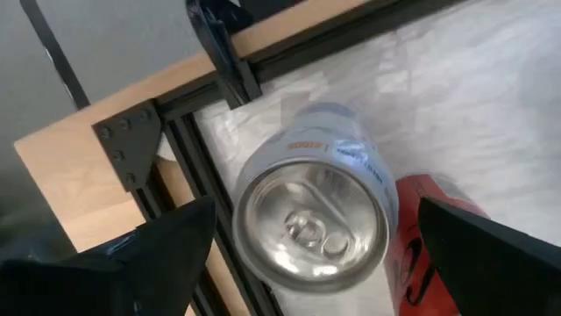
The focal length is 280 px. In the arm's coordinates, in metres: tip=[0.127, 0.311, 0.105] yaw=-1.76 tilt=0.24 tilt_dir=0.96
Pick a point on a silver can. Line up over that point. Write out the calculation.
Silver can: pixel (313, 206)
Going straight down, the gripper lands at: (309, 210)
Error right in the picture: about 0.002 m
Error up in the picture: about 0.004 m
Picture right, in the arm's axes = (cos(yaw), sin(yaw)) = (cos(-1.76), sin(-1.76)) = (-0.188, -0.982)
Picture up, in the arm's axes = (-sin(yaw), cos(yaw)) = (0.982, -0.188)
Move = error right * picture right + error up * picture up = 0.002 * (-0.188, -0.982) + 0.004 * (0.982, -0.188) = (0.004, -0.003) m
Goal = tip + move = (0.127, 0.311) + (0.004, -0.003) = (0.131, 0.308) m
Distance to move = sqrt(0.004^2 + (-0.003)^2) = 0.005 m
Already lined up (within 0.02 m)? 0.005 < 0.02, so yes
